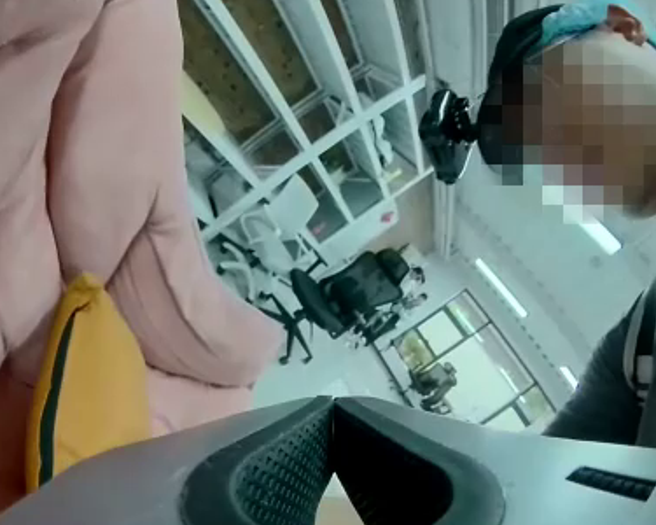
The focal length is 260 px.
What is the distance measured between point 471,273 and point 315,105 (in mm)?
5503

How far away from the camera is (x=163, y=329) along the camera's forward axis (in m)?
0.368

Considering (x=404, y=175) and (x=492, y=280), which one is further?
(x=492, y=280)

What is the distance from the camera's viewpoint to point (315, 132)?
2.380m

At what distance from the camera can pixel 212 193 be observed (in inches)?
86.75

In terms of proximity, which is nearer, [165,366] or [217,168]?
[165,366]

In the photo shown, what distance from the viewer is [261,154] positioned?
2.277 meters

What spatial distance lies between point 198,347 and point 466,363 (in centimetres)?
644.2

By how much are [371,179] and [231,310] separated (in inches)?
100.53

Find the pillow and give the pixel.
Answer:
[84,399]

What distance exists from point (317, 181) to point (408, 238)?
114.83 inches

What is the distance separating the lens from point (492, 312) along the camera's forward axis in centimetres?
551.9

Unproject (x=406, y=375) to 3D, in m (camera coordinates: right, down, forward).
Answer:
(1.749, 2.504, 5.458)

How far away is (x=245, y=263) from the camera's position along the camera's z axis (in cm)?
208.0

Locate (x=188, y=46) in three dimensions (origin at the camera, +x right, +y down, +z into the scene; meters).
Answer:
(-0.962, -1.500, 1.411)

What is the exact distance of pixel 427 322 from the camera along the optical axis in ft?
20.123

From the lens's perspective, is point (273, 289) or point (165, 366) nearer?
point (165, 366)

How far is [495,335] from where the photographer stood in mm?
5384
